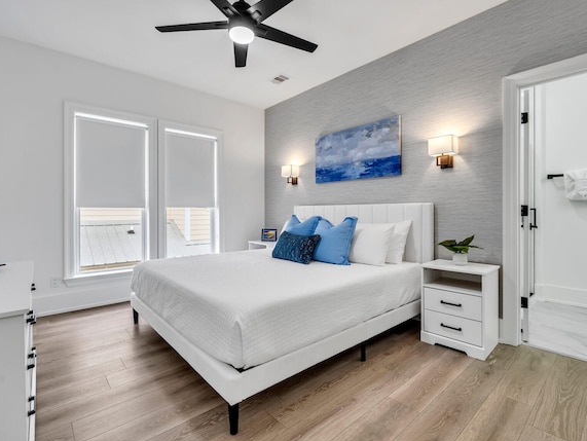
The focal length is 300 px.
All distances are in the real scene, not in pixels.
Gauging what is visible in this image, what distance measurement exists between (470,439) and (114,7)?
3979 millimetres

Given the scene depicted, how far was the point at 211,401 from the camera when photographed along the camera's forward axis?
6.11 ft

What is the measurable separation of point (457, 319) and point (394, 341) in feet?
1.90

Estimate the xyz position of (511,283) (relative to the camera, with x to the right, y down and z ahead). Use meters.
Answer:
(1.83, 0.52, 2.42)

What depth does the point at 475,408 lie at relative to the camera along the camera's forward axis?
170 centimetres

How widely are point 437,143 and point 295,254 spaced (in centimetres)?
171

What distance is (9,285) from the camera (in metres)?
1.55

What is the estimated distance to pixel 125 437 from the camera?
5.21ft

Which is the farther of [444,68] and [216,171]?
[216,171]

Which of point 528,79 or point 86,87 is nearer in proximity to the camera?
point 528,79

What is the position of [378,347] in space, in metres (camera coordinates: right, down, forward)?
(0.73, 1.08, 2.53)

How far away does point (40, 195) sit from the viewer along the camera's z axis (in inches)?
134

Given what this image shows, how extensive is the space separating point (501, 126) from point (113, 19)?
11.8 ft

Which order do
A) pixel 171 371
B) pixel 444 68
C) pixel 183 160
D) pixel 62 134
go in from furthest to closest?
pixel 183 160 → pixel 62 134 → pixel 444 68 → pixel 171 371

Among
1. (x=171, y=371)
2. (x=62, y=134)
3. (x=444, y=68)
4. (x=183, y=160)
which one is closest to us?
(x=171, y=371)

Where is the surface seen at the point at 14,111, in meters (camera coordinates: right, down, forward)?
(-2.91, -1.15, 3.26)

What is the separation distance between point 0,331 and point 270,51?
127 inches

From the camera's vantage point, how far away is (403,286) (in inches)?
102

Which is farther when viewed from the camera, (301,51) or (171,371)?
(301,51)

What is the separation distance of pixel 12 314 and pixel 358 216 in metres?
2.99

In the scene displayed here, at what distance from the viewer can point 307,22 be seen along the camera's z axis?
2.75 meters

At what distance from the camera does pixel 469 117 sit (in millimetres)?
2660

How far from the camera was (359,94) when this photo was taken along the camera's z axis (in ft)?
11.9
